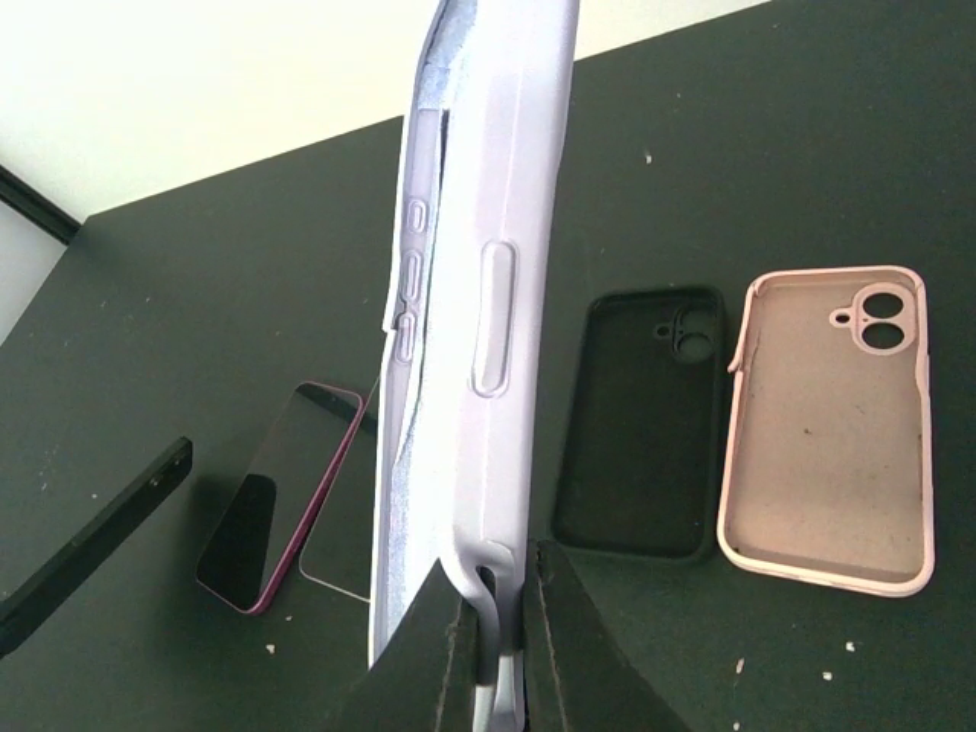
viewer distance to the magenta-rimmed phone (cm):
37.0
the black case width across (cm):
7.8
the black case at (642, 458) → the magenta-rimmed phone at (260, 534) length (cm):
23.8
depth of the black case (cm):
28.9
